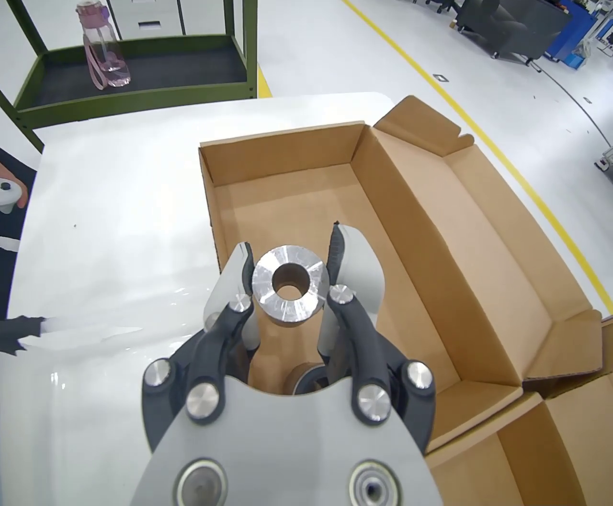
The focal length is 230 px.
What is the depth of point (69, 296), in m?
0.23
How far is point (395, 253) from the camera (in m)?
0.28
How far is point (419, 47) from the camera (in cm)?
196.9
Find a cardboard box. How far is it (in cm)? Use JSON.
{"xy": [482, 299], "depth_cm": 19.7}
